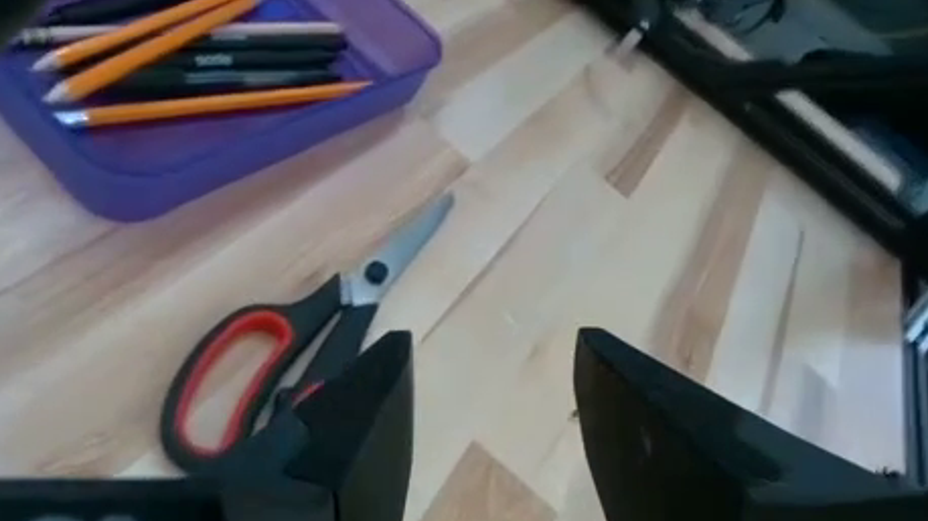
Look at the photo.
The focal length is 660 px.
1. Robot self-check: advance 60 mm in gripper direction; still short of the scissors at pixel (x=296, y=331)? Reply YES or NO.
YES
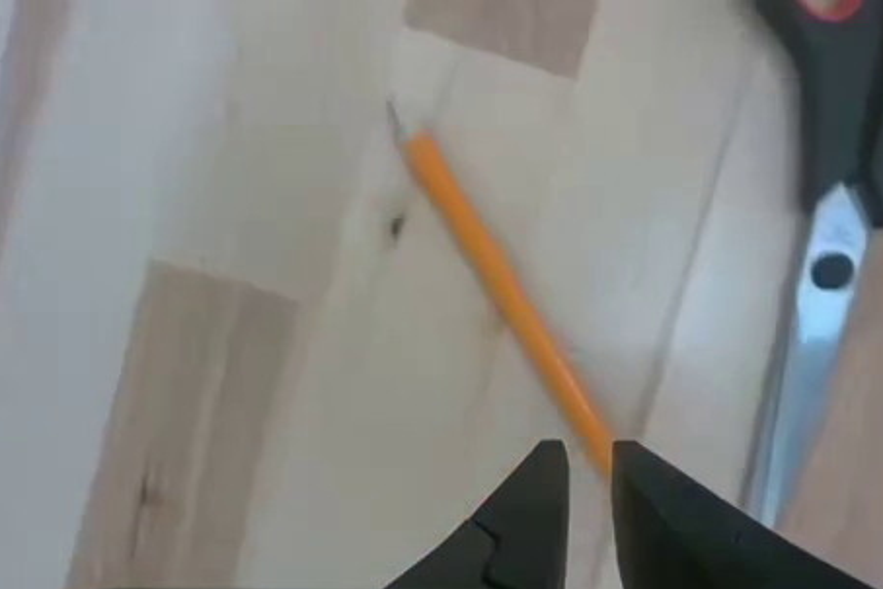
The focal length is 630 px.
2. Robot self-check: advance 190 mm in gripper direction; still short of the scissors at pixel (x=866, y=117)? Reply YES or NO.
NO
